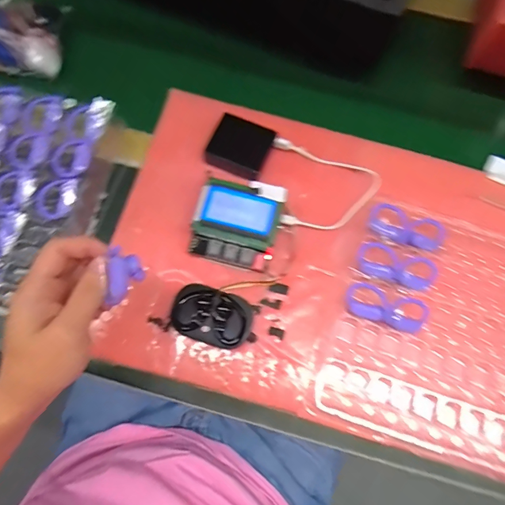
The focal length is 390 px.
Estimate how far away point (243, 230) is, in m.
0.421
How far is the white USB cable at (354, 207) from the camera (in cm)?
47.0
